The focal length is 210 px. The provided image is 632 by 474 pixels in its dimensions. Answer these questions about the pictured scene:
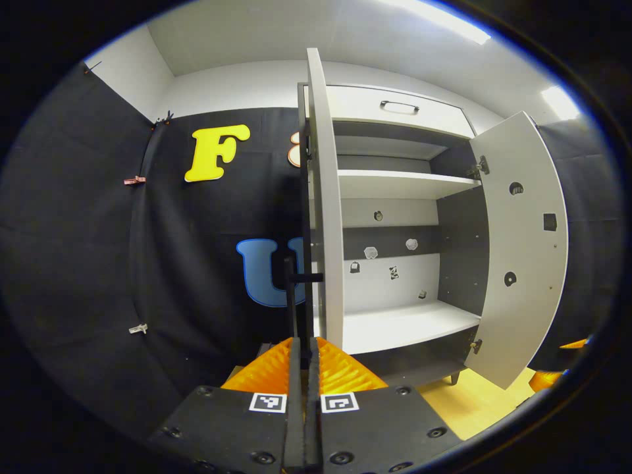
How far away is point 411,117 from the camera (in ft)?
1.46

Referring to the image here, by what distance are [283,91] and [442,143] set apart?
899 mm

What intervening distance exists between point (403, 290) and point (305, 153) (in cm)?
64.5

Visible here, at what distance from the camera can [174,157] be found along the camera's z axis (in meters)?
0.76

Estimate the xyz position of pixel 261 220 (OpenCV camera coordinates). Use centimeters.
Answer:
(-22.0, -7.4, 82.1)

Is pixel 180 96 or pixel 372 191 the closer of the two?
pixel 372 191

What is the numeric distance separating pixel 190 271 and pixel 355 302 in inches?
26.59

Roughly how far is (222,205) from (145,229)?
1.251 feet

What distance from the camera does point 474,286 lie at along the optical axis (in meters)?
0.51

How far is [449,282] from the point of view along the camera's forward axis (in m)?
0.67

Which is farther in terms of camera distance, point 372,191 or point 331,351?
point 372,191

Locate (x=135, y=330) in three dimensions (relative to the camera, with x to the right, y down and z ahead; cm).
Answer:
(-75.2, 45.0, 55.7)

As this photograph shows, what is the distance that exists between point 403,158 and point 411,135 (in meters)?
0.24

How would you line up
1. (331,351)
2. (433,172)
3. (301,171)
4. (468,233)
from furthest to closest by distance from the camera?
(433,172), (468,233), (301,171), (331,351)

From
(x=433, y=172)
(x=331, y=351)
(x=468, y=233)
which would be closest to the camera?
(x=331, y=351)

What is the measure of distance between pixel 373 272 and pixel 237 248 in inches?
21.09

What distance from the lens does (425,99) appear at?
0.45 metres

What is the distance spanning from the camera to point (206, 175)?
0.78m

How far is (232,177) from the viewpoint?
2.661ft

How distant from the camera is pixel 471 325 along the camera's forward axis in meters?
0.45

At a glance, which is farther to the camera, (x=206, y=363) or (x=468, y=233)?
(x=206, y=363)

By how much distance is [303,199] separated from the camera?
0.41 meters

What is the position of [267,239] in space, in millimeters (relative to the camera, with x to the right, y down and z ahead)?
(-192, 10, 820)
